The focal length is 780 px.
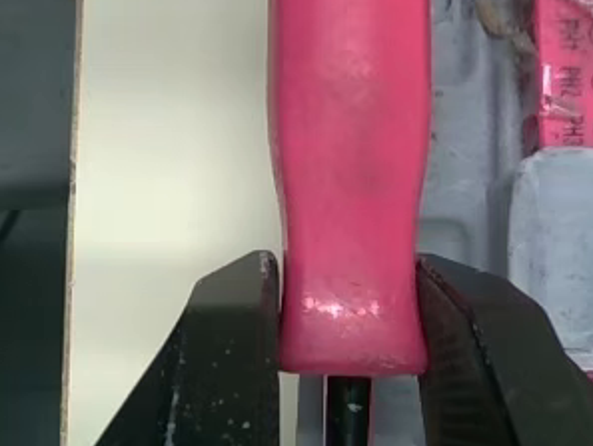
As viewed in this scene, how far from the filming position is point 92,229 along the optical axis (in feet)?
0.469

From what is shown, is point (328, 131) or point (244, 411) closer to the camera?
point (244, 411)

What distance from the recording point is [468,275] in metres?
0.093

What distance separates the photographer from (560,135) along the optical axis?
0.120 meters

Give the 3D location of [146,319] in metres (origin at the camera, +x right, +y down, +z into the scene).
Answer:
(-0.027, 0.017, 0.139)

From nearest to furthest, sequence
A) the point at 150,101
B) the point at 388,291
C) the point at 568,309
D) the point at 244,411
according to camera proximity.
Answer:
1. the point at 244,411
2. the point at 388,291
3. the point at 568,309
4. the point at 150,101

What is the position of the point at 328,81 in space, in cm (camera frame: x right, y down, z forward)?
(0.4, -1.7, 9.3)

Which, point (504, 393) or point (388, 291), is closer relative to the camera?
point (504, 393)

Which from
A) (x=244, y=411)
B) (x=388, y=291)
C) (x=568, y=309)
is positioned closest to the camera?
(x=244, y=411)

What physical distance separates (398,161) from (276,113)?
0.016 m

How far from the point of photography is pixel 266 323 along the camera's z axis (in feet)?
0.258

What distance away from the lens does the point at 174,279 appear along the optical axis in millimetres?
140

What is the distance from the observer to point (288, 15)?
9.5cm

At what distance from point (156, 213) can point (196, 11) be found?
3.9cm

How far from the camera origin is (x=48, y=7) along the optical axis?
0.278 meters

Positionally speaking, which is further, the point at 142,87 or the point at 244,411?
the point at 142,87

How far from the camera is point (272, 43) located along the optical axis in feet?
0.321

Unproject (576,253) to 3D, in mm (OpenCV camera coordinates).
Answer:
(41, 4, 117)

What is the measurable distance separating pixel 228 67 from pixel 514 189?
58 mm

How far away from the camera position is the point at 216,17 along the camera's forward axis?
148mm

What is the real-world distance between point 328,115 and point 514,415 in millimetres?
42

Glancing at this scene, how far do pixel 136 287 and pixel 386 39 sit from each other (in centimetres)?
6.9

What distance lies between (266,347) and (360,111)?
0.105ft
